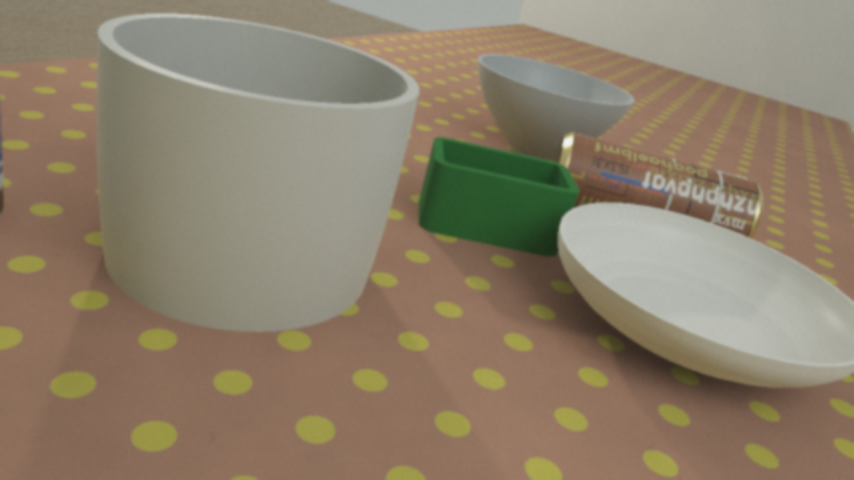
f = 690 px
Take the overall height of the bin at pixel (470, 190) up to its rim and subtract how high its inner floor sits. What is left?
36 millimeters

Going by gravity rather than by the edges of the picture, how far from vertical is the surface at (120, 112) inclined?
1°

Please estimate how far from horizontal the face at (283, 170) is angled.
89°

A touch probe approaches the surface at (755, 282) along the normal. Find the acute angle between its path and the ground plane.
48°

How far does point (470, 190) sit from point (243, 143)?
176 millimeters

